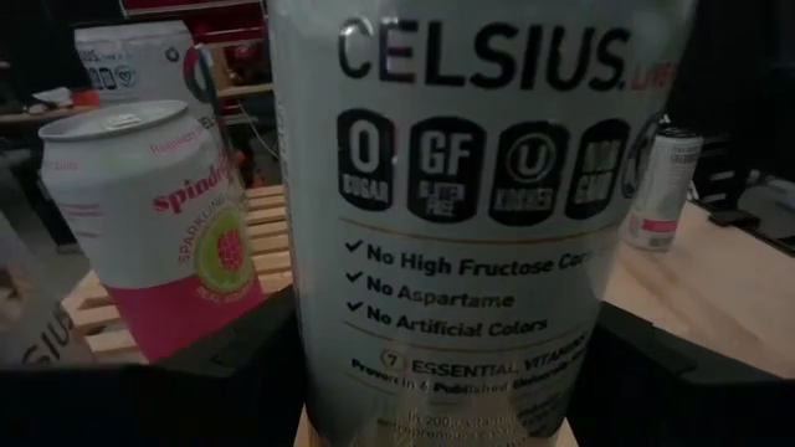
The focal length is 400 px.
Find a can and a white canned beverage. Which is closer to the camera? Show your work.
Can: pixel (465, 126), depth: about 4.7 cm
White canned beverage: pixel (652, 221), depth: about 50.7 cm
Comparison: 4.7 < 50.7
Closer to the camera: can
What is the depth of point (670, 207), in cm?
49.2
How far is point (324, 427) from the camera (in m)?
0.078
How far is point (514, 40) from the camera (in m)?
0.042
